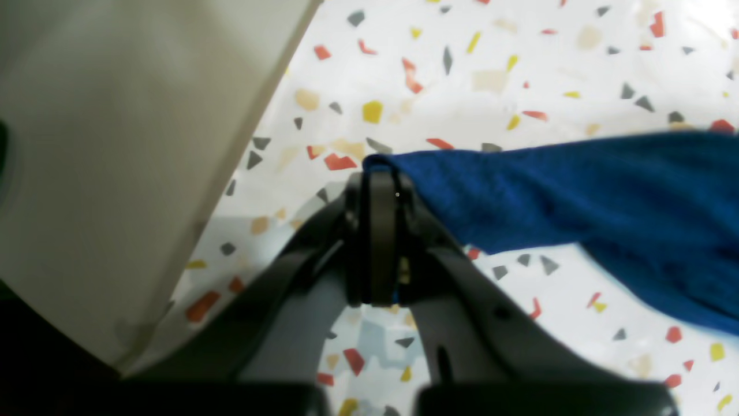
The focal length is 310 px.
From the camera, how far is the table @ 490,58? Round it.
7 inches.
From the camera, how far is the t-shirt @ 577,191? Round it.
6 inches.
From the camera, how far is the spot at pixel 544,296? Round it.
6 inches.
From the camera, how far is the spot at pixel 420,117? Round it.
7 inches.
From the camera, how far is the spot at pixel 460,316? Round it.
3 inches.
